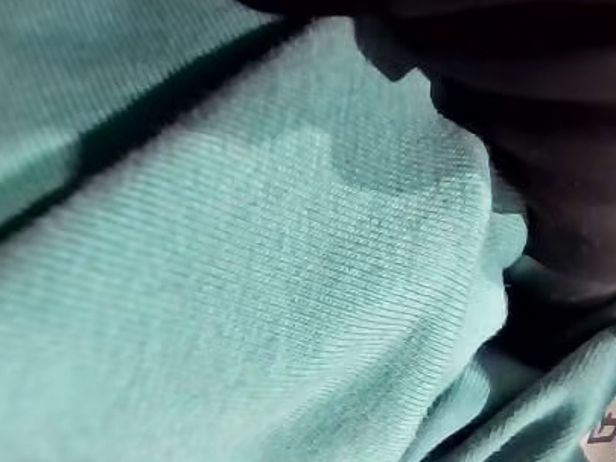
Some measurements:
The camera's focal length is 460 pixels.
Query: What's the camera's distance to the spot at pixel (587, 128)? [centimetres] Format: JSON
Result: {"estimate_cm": 6.2}
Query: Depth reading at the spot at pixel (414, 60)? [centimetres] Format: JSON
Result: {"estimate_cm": 6.4}
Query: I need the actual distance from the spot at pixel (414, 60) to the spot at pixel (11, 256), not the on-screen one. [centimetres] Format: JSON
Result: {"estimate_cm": 5.3}
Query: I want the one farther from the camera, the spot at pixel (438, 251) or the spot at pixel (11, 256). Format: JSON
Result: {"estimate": "spot at pixel (438, 251)"}
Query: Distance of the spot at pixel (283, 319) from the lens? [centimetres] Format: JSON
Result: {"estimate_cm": 6.1}
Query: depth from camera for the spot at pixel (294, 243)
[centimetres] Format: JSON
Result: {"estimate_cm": 6.0}
